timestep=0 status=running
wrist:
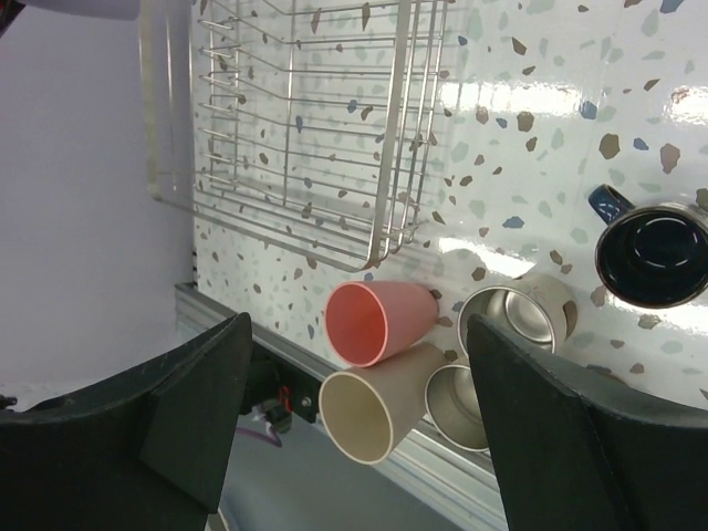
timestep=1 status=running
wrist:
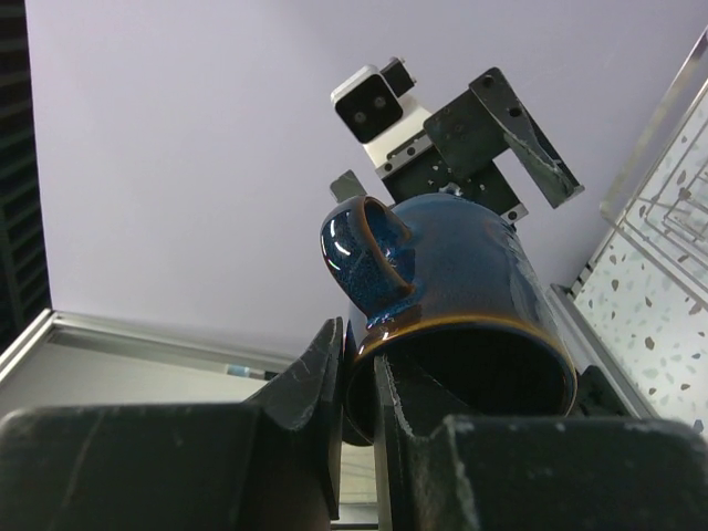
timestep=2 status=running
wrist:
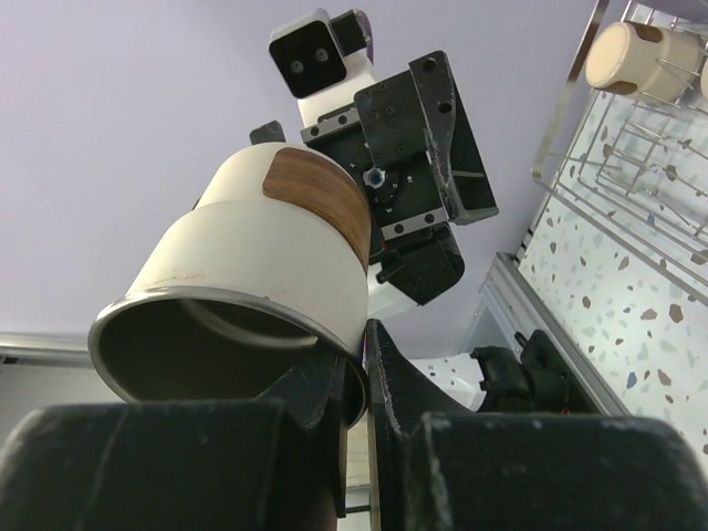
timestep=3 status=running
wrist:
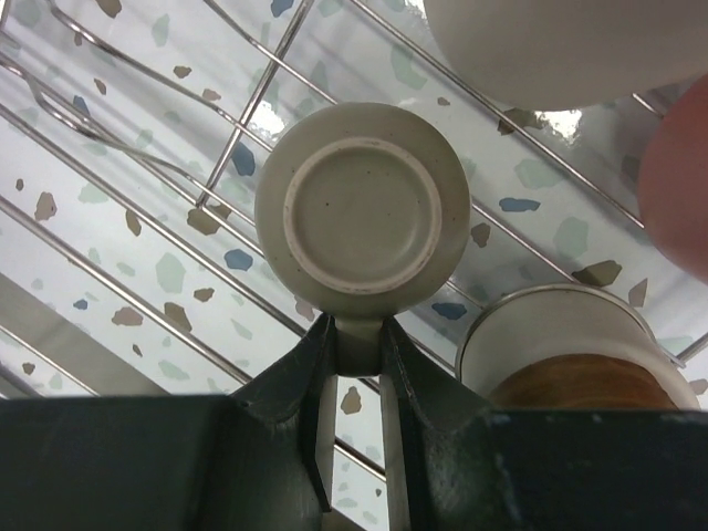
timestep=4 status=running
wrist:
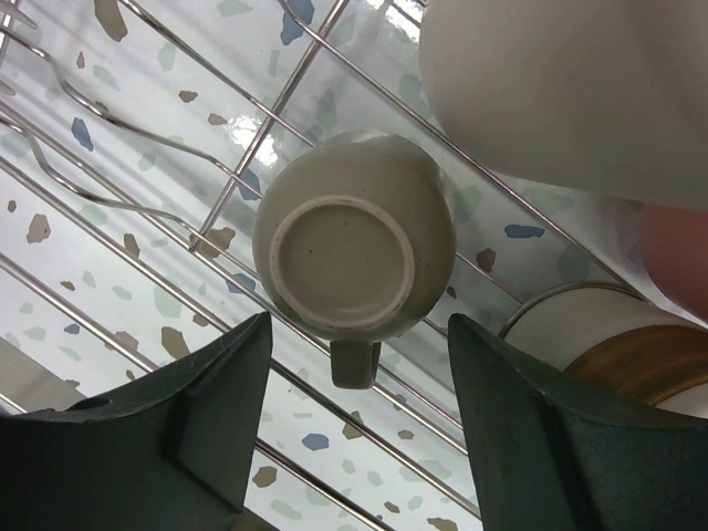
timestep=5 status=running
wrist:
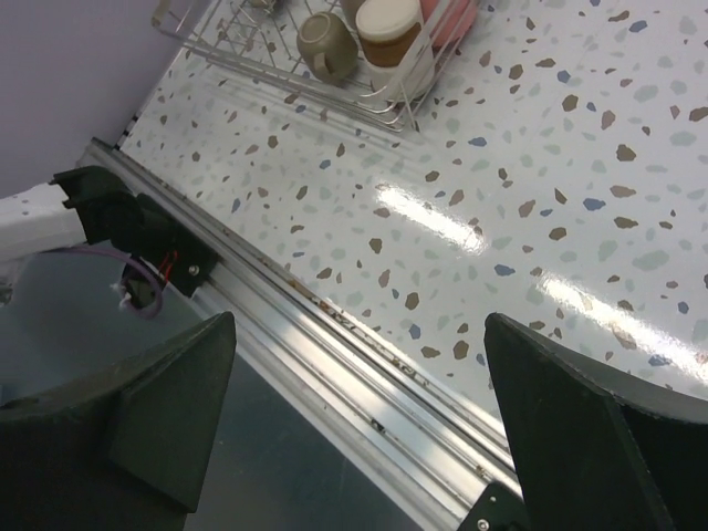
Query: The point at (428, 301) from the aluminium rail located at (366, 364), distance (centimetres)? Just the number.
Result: 9.3
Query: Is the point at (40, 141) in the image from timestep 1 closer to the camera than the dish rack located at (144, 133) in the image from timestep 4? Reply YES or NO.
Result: NO
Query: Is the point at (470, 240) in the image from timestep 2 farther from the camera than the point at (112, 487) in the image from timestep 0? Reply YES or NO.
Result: YES
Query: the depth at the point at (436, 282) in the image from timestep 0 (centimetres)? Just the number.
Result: 45.8
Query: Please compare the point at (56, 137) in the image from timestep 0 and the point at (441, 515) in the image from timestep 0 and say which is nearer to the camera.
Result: point at (441, 515) in the image from timestep 0
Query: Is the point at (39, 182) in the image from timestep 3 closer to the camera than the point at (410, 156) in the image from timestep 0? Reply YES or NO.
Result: YES
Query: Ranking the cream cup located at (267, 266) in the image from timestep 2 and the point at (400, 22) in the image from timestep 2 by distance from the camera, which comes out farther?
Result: point at (400, 22) in the image from timestep 2
